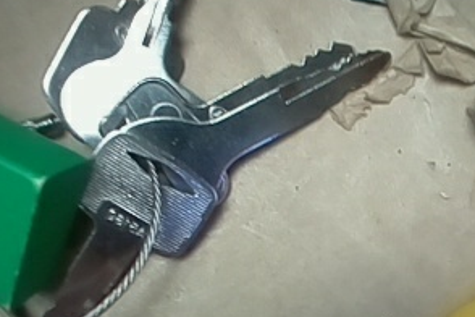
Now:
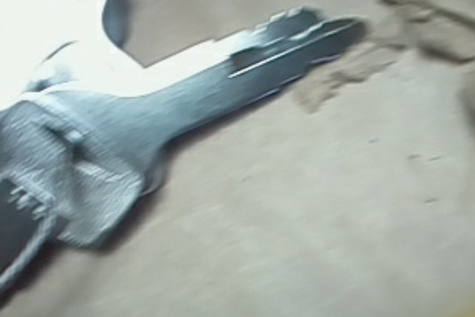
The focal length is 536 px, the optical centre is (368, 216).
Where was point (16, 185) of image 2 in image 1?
[113, 207]
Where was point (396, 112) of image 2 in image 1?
[416, 128]
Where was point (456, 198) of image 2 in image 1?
[467, 195]
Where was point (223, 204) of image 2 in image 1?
[280, 210]
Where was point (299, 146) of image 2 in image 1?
[339, 159]
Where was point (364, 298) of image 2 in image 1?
[399, 278]
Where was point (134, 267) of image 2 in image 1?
[211, 266]
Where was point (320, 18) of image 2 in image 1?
[351, 51]
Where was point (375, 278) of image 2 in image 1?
[407, 263]
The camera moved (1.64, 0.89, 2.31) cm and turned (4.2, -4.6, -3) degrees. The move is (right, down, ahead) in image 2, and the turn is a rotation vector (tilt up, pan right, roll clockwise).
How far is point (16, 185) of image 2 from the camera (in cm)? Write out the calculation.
Same point in image 1: (113, 207)
Lens distortion: too large to triangulate
Depth ≈ 8.7 cm
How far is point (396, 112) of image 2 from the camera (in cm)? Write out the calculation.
Same point in image 1: (416, 128)
Lens distortion: small
Without the rotation = (416, 128) rotated by (-4.2, 4.6, 3) degrees = (463, 171)
Disparity in x = 463 - 396 = 67 px
Pixels from centre = 463 - 368 = 95 px
Depth = (focal length × move right - pixels from centre × move ahead) / disparity = (536 × 1.64 - 95 × 2.31) / 67 = (879.04 - 219.45) / 67 = 659.59 / 67 = 9.8 cm
